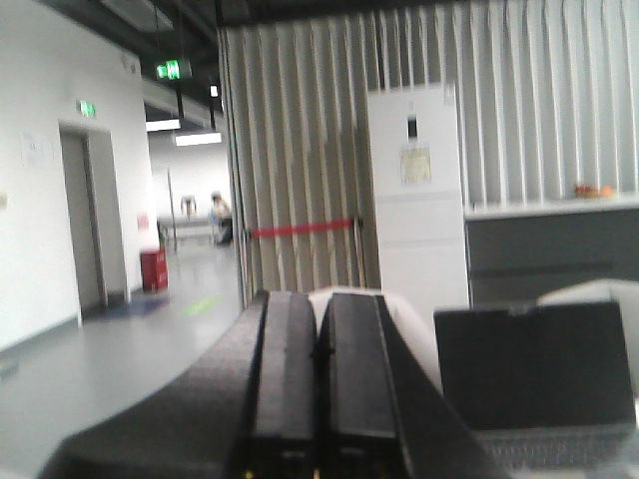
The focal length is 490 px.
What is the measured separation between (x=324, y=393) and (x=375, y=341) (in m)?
0.018

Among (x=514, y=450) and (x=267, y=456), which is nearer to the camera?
(x=267, y=456)

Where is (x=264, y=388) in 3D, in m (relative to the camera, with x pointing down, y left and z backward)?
(0.029, 0.009, -0.082)

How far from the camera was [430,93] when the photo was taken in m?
3.285

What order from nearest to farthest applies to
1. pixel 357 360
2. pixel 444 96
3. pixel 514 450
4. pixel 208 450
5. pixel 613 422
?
pixel 208 450, pixel 357 360, pixel 514 450, pixel 613 422, pixel 444 96

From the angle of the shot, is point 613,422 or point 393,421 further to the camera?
point 613,422

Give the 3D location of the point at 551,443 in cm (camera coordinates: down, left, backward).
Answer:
(34.6, -35.3, -75.3)

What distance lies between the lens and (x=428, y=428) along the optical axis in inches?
2.89

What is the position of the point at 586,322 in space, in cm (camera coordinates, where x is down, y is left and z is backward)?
(17.3, -43.5, -80.7)

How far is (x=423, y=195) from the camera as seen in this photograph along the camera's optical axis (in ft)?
10.961

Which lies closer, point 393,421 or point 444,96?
point 393,421

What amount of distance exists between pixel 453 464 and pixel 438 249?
3393mm

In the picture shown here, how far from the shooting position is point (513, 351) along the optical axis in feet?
2.663

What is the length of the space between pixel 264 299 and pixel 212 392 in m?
0.033

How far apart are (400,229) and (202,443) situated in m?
3.367

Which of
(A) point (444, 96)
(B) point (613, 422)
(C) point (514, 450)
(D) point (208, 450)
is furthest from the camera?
(A) point (444, 96)

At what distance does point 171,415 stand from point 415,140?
3.361 metres

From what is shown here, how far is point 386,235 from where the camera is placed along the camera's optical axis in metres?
3.405

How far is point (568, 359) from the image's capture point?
80.4 cm

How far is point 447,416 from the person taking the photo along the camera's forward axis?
7.6cm

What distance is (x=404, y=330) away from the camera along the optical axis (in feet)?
3.838

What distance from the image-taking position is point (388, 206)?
3.385m

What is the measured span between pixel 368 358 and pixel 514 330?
806 mm
